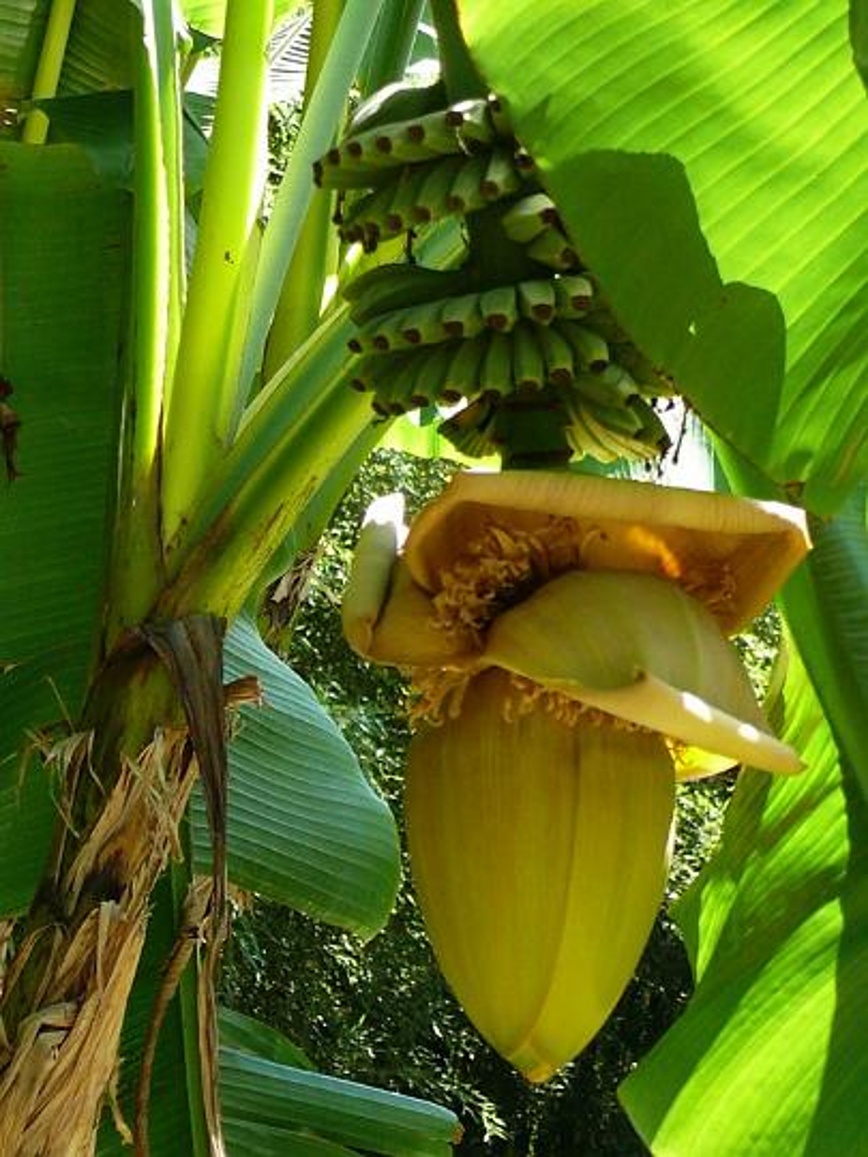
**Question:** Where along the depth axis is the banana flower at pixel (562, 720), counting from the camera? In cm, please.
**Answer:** Its depth is about 153.5 cm.

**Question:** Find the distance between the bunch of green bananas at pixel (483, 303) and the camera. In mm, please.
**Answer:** Roughly 1554 mm from the viewpoint.

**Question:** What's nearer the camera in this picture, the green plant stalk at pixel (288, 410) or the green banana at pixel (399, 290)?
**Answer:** That would be the green banana.

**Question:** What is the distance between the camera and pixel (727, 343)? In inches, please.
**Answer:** Roughly 62.2 in.

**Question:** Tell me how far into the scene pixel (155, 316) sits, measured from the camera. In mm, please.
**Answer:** That's 2037 mm.

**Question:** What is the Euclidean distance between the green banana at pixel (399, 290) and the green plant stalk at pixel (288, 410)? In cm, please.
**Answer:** ~40.9 cm

